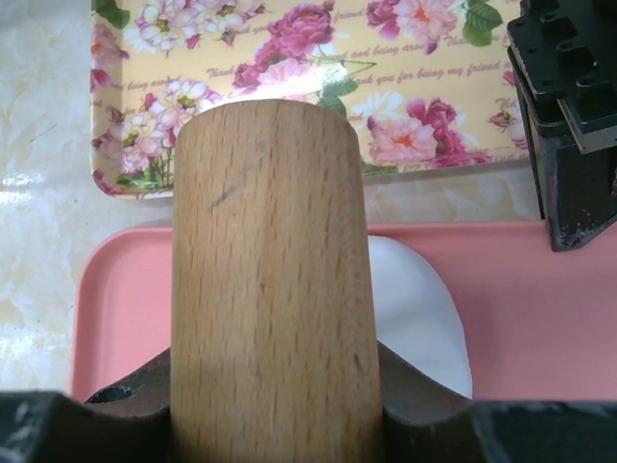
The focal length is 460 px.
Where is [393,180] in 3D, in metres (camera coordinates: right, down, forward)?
(0.042, -0.025, 0.232)

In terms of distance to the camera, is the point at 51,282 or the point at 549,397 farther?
the point at 51,282

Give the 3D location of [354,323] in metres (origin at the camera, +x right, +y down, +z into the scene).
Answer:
(0.007, 0.014, 0.071)

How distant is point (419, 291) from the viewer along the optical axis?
0.204 m

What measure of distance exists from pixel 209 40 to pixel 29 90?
0.119 metres

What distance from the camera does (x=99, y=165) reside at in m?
0.242

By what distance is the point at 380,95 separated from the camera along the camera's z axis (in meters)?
0.235

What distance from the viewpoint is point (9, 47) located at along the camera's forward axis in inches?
11.22

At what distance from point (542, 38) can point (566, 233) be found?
8.4 cm

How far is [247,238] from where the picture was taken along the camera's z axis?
0.068m

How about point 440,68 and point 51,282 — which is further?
point 51,282

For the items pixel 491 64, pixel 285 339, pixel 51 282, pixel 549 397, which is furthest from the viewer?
pixel 51 282

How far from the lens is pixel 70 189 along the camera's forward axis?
26.1cm

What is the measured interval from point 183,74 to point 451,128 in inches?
5.78

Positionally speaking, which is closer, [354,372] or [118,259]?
[354,372]

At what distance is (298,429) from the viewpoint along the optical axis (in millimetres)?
62

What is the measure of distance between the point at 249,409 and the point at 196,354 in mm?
12

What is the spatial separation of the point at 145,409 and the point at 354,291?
36 millimetres

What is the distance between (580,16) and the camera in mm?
141

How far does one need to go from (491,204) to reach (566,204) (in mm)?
43

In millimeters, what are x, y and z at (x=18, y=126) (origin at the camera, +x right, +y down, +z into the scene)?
(-176, -63, 274)

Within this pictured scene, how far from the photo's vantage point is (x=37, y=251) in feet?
0.846

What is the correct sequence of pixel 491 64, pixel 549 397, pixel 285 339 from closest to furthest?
pixel 285 339 < pixel 549 397 < pixel 491 64
